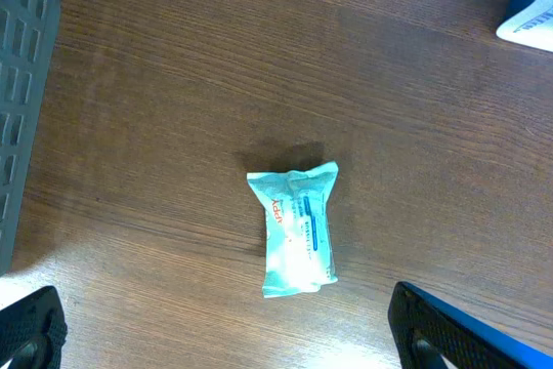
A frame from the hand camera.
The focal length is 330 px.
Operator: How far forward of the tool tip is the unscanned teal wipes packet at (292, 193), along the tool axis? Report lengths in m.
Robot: It's 0.205 m.
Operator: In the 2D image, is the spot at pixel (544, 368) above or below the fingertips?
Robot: The spot at pixel (544, 368) appears below the fingertips in the 2D image.
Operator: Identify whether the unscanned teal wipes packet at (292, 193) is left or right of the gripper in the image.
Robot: Hmm, right.
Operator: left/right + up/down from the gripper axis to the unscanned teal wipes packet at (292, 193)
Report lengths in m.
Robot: It's 0.059 m to the right and 0.071 m down in the gripper's frame.
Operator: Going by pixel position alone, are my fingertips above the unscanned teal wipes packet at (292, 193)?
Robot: No.
